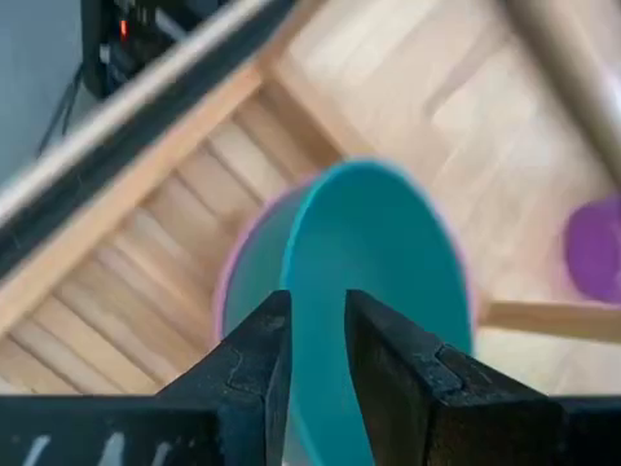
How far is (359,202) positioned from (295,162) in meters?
0.09

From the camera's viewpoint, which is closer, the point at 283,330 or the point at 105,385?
the point at 283,330

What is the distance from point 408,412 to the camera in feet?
0.22

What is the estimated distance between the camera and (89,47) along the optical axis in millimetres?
716

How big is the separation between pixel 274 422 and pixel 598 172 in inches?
19.89

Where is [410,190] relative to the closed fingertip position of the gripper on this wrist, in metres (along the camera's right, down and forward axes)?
(0.042, -0.039, 0.082)

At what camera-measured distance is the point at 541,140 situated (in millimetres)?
414

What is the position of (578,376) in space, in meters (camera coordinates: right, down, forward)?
(0.255, 0.137, 0.413)

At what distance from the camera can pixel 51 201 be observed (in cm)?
19.4

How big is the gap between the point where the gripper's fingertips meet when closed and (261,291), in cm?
3.9

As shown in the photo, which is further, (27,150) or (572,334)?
(27,150)

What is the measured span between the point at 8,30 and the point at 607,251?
3.855 feet

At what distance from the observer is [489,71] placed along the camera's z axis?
38.4 cm

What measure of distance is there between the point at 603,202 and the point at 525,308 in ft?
0.66

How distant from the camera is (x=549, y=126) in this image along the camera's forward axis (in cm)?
42.2

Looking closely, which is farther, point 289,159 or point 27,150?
point 27,150

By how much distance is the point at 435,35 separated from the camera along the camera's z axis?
0.35 meters

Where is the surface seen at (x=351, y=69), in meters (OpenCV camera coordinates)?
(0.029, -0.118, 0.307)

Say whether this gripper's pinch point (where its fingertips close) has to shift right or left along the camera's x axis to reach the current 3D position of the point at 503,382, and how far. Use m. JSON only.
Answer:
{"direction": "right", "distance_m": 0.025}

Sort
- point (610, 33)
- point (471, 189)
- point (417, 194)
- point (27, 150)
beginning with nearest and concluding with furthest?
point (417, 194)
point (471, 189)
point (610, 33)
point (27, 150)

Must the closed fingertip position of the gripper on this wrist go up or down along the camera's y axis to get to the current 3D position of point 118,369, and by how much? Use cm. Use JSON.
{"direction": "down", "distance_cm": 5.2}

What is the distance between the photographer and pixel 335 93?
11.72 inches

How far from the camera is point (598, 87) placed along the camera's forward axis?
44.9 centimetres

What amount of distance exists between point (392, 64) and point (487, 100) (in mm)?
106

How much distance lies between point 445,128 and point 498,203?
0.275ft

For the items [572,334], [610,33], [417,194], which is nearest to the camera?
[417,194]

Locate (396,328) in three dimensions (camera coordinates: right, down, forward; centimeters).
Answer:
(1.6, 1.8, 8.0)
